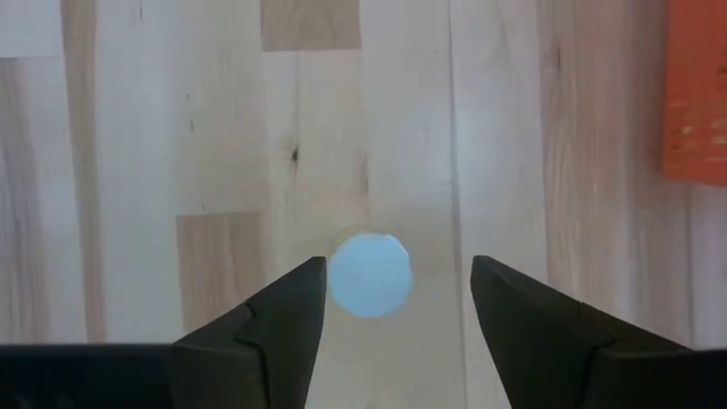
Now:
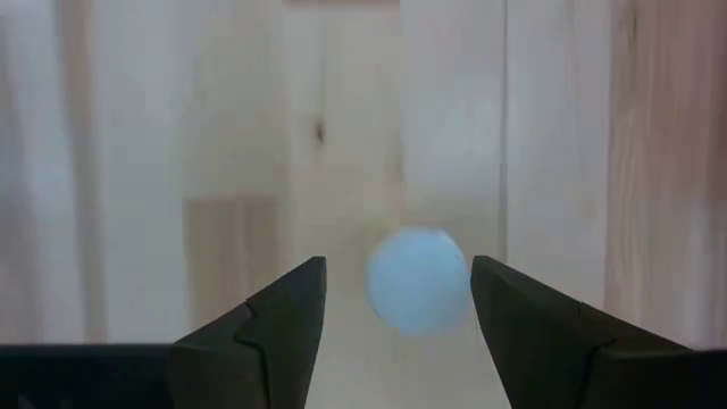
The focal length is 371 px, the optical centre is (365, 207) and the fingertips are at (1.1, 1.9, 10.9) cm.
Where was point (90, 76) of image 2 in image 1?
[94, 111]
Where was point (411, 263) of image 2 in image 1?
[367, 259]
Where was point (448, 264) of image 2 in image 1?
[398, 263]
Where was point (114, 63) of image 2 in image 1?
[116, 98]
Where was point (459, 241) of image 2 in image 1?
[408, 244]
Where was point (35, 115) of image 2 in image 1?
[45, 145]
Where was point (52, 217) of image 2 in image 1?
[60, 233]
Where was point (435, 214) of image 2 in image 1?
[397, 223]
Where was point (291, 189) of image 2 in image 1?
[270, 204]
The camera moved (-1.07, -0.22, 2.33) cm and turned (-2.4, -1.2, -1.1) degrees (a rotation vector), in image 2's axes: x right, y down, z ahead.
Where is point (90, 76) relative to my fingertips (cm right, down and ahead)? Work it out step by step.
In image 1: (94, 111)
Lens distortion: small
Without the rotation = (94, 111) rotated by (2.4, 1.2, 1.1) degrees = (105, 91)
Disparity in x = 105 - 90 = 15 px
Pixels from centre = 105 - 365 = -260 px
Depth = (focal length * move right - pixels from centre * move ahead) / disparity = (371 * (-1.07) - (-260) * 2.33) / 15 = (-396.97 - (-605.8)) / 15 = 208.83 / 15 = 13.9 cm
Right of the camera: about -10.5 cm
Down from the camera: about -5.0 cm
From the fingertips = (right, down, depth) - fingertips = (-10.5, -5.0, 13.9) - (1.1, 1.9, 10.9) = (-11.6, -6.9, 3.0) cm
Between the fingers? no
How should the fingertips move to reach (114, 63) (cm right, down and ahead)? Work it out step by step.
In image 1: (116, 98)
Lens distortion: small
Without the rotation = (116, 98) rotated by (2.4, 1.2, 1.1) degrees = (126, 78)
Disparity in y = 78 - 63 = 15 px
Pixels from centre = 78 - 207 = -129 px
Depth = (focal length * move down - pixels from centre * move ahead) / disparity = (371 * (-0.22) - (-129) * 2.33) / 15 = (-81.62 - (-300.57)) / 15 = 218.95 / 15 = 14.6 cm
Right of the camera: about -10.0 cm
Down from the camera: about -5.8 cm
From the fingertips = (right, down, depth) - fingertips = (-10.0, -5.8, 14.6) - (1.1, 1.9, 10.9) = (-11.1, -7.7, 3.7) cm
Between the fingers? no
